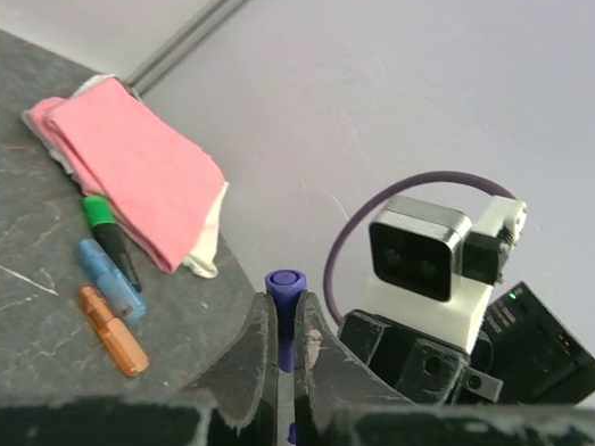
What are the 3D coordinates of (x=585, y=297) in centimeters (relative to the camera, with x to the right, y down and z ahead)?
(36.0, 9.3, 61.0)

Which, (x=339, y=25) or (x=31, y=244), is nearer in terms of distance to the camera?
(x=31, y=244)

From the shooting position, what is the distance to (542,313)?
0.886ft

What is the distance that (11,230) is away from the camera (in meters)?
0.39

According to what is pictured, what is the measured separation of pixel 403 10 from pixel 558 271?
1.328 ft

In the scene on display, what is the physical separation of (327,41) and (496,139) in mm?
277

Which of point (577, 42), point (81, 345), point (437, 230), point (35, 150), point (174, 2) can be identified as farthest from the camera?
point (174, 2)

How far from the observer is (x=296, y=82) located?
0.74 metres

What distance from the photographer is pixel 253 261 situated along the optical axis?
2.473 feet

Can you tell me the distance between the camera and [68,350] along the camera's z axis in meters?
0.36

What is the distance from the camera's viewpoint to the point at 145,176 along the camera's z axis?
551 mm

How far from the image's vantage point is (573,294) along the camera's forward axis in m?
0.61

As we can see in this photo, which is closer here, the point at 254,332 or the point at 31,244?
the point at 254,332

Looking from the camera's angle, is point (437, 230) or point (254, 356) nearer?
point (254, 356)

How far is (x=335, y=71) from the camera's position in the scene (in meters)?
0.72

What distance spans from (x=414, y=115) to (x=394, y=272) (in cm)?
48.4

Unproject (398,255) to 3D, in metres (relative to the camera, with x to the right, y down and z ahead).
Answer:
(0.048, 0.016, 0.235)

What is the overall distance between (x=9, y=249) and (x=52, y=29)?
14.95 inches

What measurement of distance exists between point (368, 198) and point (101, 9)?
436mm

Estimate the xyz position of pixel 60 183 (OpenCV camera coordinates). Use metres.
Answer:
(-0.231, -0.038, 0.479)

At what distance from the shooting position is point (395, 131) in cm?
69.0

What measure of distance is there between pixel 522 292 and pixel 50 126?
1.419ft

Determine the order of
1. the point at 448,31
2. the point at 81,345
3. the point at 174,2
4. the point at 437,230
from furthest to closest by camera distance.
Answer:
the point at 174,2 > the point at 448,31 > the point at 81,345 > the point at 437,230
